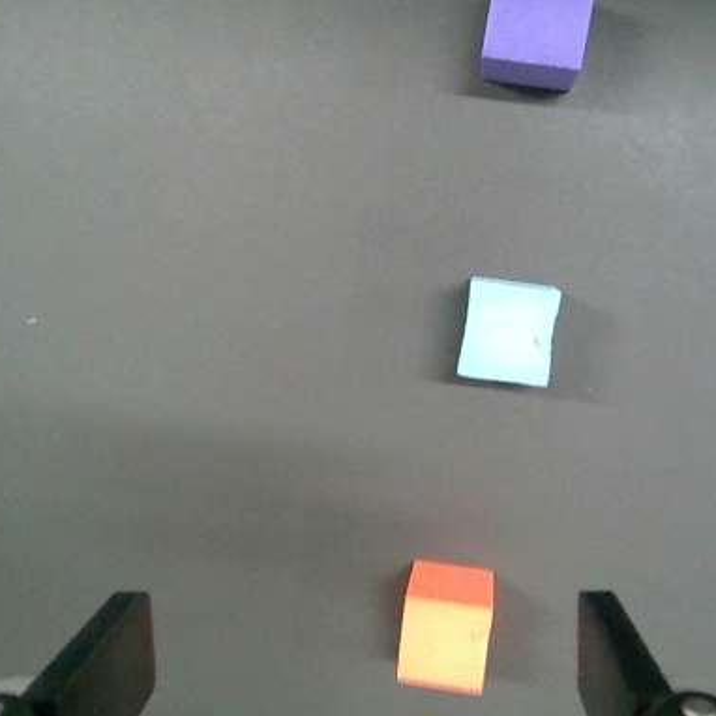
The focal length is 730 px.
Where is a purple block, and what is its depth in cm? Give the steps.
Position in the image: (540, 6)
Opposite edges: (489, 15), (587, 29)
Span in the image = sqrt((587 - 489)^2 + (29 - 15)^2) = 99 px
Actual span ≈ 6.0 cm
Depth = focal length * actual span / span in the image = 730 * 6.0 / 99 = 44.2 cm
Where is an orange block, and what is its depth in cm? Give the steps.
Position in the image: (450, 596)
Opposite edges: (438, 688), (454, 565)
Span in the image = sqrt((454 - 438)^2 + (688 - 565)^2) = 124 px
Actual span ≈ 8.4 cm
Depth = focal length * actual span / span in the image = 730 * 8.4 / 124 = 49.5 cm
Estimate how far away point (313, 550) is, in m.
0.556
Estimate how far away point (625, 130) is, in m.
0.489
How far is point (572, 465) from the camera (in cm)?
52.4
